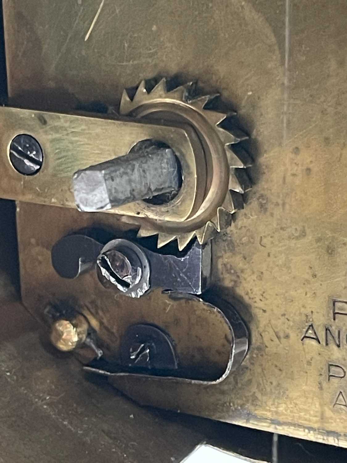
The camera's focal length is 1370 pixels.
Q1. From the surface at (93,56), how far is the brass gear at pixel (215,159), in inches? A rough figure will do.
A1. 1 in

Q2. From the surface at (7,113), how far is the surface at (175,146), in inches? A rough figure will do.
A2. 1 in

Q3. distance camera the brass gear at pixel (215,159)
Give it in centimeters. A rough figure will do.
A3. 20 cm

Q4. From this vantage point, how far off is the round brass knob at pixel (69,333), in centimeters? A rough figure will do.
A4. 22 cm

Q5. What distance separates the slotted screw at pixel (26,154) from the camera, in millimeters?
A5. 207 mm

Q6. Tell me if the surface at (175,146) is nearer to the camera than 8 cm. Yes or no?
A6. no

